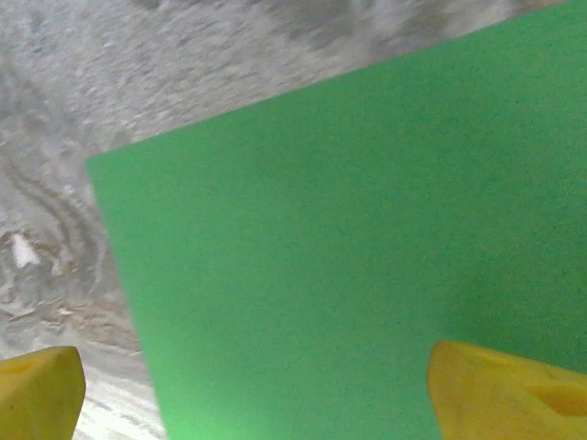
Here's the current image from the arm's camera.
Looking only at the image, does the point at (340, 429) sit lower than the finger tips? yes
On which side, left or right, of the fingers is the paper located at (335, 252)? right
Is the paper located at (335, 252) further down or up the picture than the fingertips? up
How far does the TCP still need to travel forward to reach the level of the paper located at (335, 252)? 2.9 cm
